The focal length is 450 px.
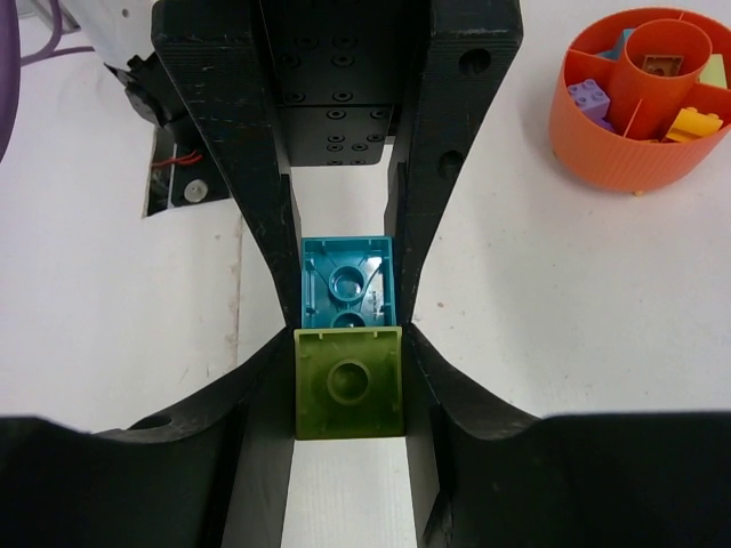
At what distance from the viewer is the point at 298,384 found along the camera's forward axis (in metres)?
0.124

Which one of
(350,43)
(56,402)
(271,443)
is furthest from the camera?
(56,402)

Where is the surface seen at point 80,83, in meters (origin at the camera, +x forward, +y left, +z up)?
(0.645, 0.415, 0.280)

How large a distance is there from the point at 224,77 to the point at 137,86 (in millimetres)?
396

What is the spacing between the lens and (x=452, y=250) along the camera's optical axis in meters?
0.451

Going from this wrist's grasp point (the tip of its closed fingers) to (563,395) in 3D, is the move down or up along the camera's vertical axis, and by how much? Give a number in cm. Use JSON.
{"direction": "down", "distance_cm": 8.3}

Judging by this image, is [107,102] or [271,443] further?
[107,102]

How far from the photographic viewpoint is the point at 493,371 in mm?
403

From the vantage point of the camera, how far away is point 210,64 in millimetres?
102

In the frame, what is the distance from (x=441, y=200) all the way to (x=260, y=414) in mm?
87

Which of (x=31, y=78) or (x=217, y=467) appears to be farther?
(x=31, y=78)

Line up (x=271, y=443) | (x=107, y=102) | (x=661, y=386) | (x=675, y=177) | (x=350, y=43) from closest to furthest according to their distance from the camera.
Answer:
(x=271, y=443), (x=350, y=43), (x=661, y=386), (x=675, y=177), (x=107, y=102)

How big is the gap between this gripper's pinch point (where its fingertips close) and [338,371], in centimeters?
2.3

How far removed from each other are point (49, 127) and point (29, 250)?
193 millimetres

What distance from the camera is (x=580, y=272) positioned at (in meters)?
0.420

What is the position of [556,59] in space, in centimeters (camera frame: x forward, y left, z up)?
(50.9, -21.5, 24.8)

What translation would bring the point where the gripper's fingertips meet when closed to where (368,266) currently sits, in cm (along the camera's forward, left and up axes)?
(0.2, -0.5, 2.3)

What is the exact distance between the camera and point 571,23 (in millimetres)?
524

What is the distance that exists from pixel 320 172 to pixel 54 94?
1.471 ft

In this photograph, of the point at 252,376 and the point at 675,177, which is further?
the point at 675,177

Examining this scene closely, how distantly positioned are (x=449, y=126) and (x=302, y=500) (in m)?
0.370

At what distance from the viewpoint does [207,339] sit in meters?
0.464

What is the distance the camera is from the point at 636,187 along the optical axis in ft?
1.357

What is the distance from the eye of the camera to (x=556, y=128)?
0.425 metres

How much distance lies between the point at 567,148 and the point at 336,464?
1.179 feet

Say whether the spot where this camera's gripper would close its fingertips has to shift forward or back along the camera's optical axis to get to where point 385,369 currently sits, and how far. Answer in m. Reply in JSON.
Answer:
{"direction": "back", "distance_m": 0.020}

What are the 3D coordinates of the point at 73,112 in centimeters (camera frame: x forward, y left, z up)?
(62.6, 41.3, 23.1)
